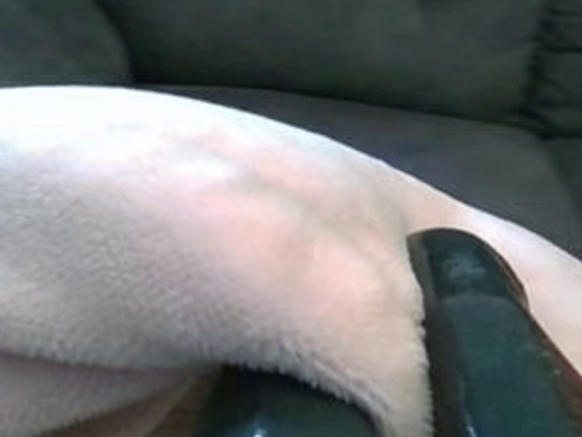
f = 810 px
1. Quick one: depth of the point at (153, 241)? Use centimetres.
6.5cm
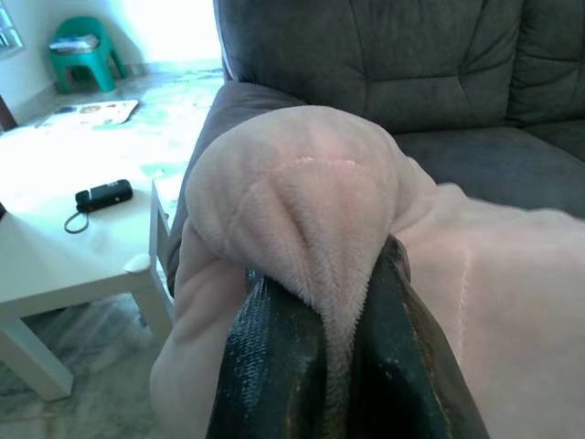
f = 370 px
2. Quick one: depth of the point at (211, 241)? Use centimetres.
7.9cm
